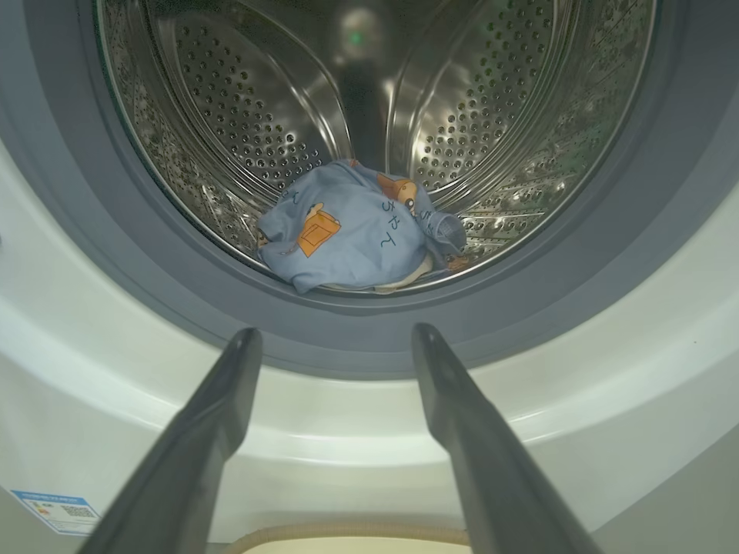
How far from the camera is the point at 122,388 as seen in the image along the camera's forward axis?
222 millimetres

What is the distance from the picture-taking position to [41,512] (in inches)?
12.41

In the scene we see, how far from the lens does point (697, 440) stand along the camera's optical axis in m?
0.285

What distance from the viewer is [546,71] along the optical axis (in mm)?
430

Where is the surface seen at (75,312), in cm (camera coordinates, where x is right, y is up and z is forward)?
(-16.0, -1.9, 19.0)

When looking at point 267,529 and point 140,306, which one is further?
point 267,529

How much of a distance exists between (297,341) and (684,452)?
0.313 metres

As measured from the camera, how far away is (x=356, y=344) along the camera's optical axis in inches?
9.23

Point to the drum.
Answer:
(225, 115)

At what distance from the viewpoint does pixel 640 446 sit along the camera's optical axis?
0.923ft

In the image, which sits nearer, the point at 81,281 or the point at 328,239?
the point at 81,281

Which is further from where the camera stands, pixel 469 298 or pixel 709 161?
pixel 469 298

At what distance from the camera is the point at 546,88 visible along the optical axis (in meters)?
0.439

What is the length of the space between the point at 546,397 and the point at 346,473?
0.509 feet

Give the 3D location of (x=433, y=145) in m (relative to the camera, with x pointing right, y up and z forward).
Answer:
(0.082, 0.167, 0.474)

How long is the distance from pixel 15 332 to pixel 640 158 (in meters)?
0.342

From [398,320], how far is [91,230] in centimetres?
17.9

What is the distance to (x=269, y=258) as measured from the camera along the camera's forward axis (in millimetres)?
261
